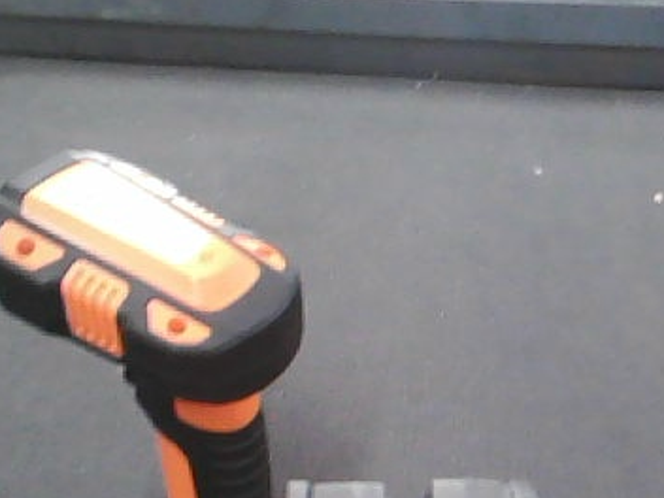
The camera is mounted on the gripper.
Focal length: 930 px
Relative to the camera, the surface at (529,217) sits at a depth of 669 millimeters.
From the lens, the surface at (498,168) is about 733 millimeters away.
The actual distance between the surface at (498,168) and the surface at (529,217) is close to 76 millimeters.
The vector from the surface at (176,368) to the surface at (570,132) has a length of 560 millimeters.
The distance from the camera to the surface at (570,132) is 785 millimeters.
The z-distance from the camera to the surface at (176,368) is 306 millimeters.
